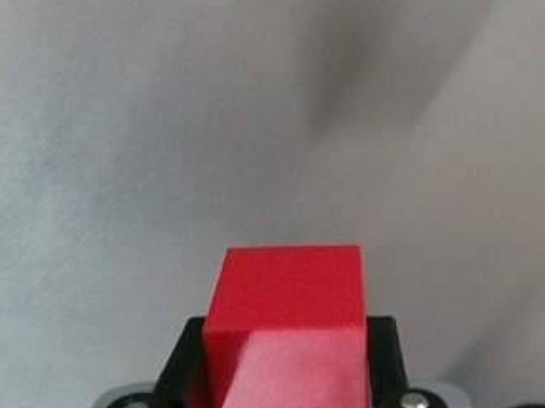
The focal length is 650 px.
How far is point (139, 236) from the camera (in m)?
0.235
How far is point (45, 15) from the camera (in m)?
0.199
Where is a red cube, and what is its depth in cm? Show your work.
Pixel: (286, 320)
Endpoints: (208, 354), (365, 348)
Size in pixels = sqrt((365 - 208)**2 + (354 - 348)**2) = 157 px
True size ~ 3.4 cm
Distance = focal length * true size / size in pixels = 650 * 3.4 / 157 = 14.1 cm
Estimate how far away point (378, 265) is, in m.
0.253
